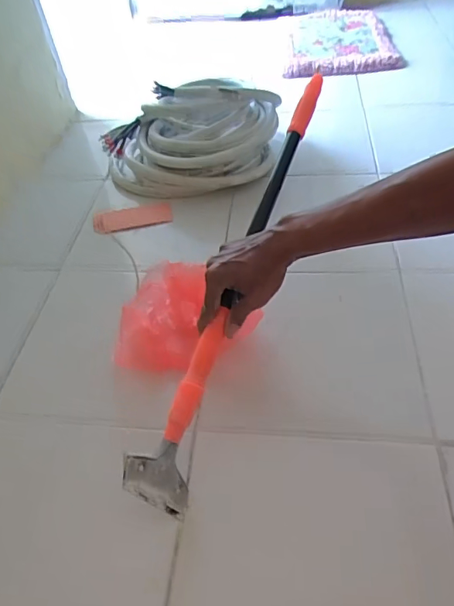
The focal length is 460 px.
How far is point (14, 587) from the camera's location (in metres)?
0.486

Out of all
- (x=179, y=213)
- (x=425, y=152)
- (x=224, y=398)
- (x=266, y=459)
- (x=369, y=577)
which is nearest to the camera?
(x=369, y=577)

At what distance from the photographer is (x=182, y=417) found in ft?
1.721

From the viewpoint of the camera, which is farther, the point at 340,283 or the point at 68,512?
the point at 340,283

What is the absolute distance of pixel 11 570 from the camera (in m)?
0.497

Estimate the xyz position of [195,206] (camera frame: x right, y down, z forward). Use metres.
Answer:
(-0.068, -0.206, 0.979)

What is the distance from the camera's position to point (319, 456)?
57.5 centimetres

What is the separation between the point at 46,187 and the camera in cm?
115.9

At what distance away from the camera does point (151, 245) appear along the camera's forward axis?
919mm

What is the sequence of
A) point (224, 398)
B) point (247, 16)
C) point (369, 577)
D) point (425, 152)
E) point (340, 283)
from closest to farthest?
1. point (369, 577)
2. point (224, 398)
3. point (340, 283)
4. point (425, 152)
5. point (247, 16)

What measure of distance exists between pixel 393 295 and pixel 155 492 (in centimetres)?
48.2

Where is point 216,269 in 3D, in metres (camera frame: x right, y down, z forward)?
(-0.013, -0.039, 0.537)

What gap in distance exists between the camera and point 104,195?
3.750 ft

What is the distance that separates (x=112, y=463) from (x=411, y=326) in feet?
1.643

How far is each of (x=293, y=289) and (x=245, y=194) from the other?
1.048 feet

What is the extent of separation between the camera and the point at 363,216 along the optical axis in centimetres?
46.3

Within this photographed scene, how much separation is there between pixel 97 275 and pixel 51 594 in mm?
519

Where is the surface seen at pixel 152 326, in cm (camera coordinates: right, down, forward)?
(-10.9, 3.4, 67.3)

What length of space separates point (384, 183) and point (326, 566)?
0.419 metres

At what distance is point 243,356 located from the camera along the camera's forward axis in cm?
70.8

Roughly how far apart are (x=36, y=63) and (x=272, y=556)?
3.794 ft

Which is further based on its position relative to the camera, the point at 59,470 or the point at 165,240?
the point at 165,240
